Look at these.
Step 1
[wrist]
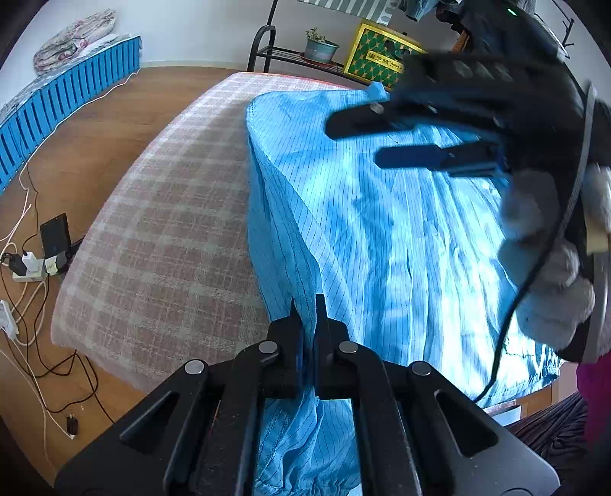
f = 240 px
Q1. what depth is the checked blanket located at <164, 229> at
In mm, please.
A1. 206 millimeters

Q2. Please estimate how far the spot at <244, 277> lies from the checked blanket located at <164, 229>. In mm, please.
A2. 100 millimeters

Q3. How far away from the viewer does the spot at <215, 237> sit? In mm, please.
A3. 210 millimeters

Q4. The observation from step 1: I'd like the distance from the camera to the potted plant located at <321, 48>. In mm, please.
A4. 787 millimeters

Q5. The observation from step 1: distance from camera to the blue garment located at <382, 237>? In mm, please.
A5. 237 millimeters

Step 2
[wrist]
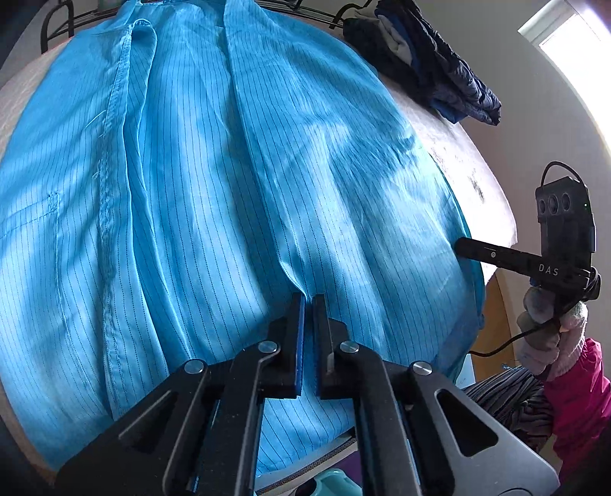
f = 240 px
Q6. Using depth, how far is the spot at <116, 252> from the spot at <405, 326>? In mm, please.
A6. 170 millimeters

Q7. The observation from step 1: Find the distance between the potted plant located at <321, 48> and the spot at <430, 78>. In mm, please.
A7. 1079 millimeters

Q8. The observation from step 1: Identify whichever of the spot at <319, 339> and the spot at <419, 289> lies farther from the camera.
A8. the spot at <419, 289>

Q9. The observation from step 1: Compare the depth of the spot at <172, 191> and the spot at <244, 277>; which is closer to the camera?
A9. the spot at <244, 277>

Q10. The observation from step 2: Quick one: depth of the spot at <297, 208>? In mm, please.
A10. 136 millimeters

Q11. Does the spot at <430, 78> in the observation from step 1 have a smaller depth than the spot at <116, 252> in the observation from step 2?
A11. yes

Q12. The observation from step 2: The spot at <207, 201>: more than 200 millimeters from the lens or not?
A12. no

